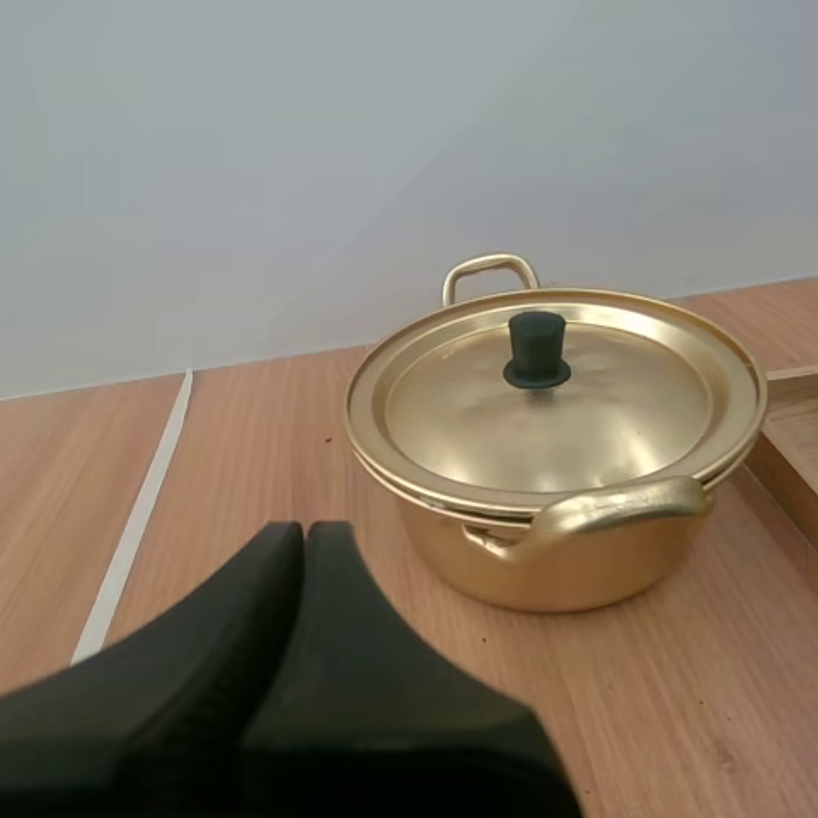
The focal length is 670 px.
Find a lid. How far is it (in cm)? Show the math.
Location: (469, 413)
Endpoints: (351, 436), (753, 358)
Apparent size = √((753 - 351)² + (436 - 358)²) = 409 px
Real size ≈ 16.8 cm
Distance = focal length × real size / apparent size = 670 × 16.8 / 409 = 27.5 cm
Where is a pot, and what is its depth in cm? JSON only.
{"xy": [553, 433], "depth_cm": 25.0}
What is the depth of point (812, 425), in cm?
33.1
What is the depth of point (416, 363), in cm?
32.7
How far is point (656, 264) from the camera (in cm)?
47.5
